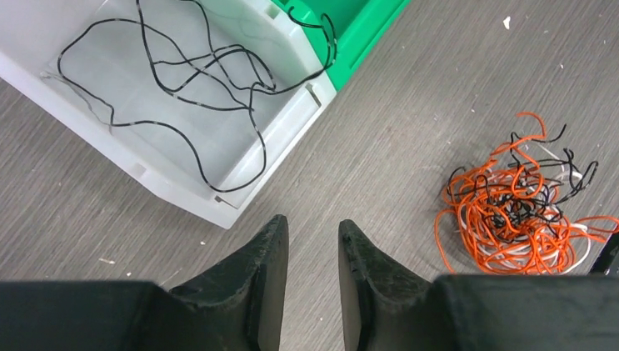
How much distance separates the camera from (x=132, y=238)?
0.260 metres

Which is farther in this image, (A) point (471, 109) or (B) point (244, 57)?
(A) point (471, 109)

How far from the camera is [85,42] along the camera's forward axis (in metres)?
0.257

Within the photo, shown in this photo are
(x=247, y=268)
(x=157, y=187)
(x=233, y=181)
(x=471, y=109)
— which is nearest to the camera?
(x=247, y=268)

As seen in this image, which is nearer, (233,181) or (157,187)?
(157,187)

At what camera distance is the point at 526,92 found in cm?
30.4

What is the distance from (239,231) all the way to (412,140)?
154 millimetres

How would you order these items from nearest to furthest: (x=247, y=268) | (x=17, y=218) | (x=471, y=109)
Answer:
(x=247, y=268), (x=17, y=218), (x=471, y=109)

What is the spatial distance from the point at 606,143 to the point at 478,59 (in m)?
0.143

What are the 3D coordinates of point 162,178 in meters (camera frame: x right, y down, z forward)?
(-0.077, 0.002, 0.189)

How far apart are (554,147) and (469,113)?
85 mm

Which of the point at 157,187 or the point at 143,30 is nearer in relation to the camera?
the point at 157,187

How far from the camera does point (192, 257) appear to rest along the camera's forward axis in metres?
0.265

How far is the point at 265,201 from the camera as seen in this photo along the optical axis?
273 mm

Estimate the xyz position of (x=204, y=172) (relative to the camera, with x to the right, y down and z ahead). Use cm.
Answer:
(-7.7, -0.2, 26.6)

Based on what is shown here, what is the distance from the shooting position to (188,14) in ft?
0.877

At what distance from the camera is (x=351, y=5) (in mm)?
283

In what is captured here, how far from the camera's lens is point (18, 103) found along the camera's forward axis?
0.827 feet

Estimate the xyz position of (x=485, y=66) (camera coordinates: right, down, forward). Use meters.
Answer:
(0.148, -0.092, 0.300)

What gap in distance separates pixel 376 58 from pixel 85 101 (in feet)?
0.716

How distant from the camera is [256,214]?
272 millimetres

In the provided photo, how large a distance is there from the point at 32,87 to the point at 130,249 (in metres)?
0.125

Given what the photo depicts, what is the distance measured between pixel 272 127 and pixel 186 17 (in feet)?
0.376
